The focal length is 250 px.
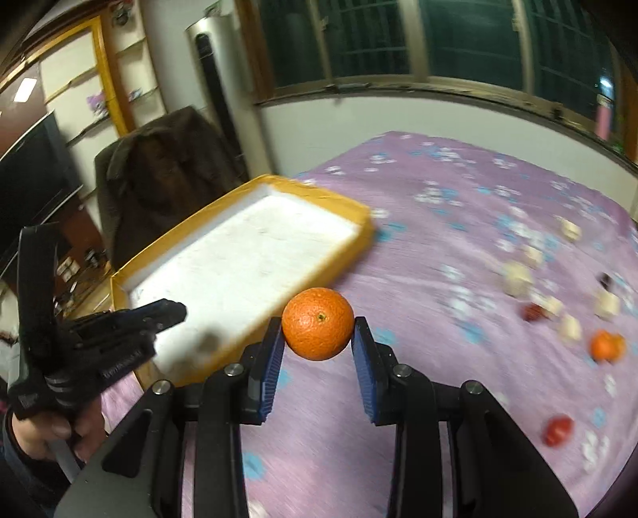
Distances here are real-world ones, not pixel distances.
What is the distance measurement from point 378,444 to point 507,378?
4.95 inches

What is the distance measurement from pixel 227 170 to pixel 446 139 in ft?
2.906

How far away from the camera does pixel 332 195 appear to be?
12.99 inches

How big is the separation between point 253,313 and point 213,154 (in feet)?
3.065

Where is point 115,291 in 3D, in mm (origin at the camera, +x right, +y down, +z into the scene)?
(-276, 40, 252)

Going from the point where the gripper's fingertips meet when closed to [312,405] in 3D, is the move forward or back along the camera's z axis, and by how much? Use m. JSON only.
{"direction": "forward", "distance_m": 0.047}

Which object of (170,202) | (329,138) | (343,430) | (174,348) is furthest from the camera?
(329,138)

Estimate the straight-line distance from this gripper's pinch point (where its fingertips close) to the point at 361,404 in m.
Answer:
0.094

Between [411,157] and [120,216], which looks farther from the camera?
[120,216]

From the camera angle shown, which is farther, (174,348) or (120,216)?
(120,216)

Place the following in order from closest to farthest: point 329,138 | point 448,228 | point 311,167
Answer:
point 448,228 → point 329,138 → point 311,167

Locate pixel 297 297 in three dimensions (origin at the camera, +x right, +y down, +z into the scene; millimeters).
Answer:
(-9, 16, 114)

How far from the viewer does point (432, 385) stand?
68 millimetres

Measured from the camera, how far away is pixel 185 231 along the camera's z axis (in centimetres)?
33.9

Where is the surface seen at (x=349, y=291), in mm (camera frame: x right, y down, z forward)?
(36, 31, 259)

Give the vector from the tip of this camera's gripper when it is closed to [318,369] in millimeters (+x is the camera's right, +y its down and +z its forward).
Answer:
(1, 57, 71)

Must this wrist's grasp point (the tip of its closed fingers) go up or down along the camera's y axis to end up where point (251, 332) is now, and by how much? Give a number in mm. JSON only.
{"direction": "down", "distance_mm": 22}

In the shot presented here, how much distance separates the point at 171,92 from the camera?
50.67 inches

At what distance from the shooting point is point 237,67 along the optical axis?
53.98 inches

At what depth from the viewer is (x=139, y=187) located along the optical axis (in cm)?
72.5

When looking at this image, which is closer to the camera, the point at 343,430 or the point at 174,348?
the point at 343,430

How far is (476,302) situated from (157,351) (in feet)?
1.164

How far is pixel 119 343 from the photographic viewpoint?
0.355ft

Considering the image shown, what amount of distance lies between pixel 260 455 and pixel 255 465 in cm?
1.0

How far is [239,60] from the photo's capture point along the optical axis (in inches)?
53.61

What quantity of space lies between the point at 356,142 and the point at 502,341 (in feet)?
5.100

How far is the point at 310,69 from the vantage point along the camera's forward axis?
139.6 cm
